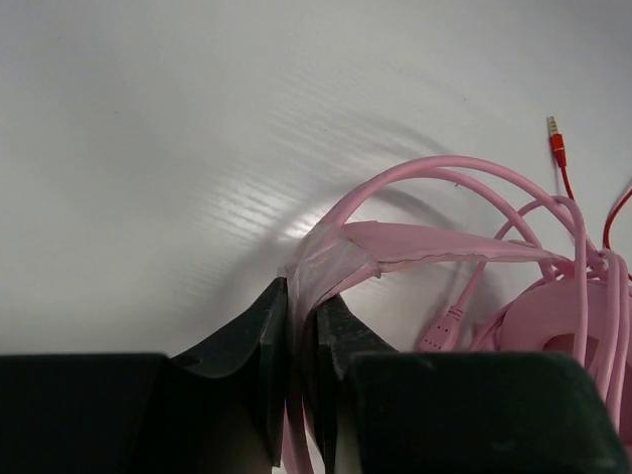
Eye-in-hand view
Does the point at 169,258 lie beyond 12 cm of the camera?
Yes

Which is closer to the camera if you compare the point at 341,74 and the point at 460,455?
point at 460,455

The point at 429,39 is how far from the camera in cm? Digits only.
24.7

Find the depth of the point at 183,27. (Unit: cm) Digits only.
18.7

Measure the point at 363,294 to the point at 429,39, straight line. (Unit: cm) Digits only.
16.5

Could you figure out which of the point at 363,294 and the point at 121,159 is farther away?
point at 363,294

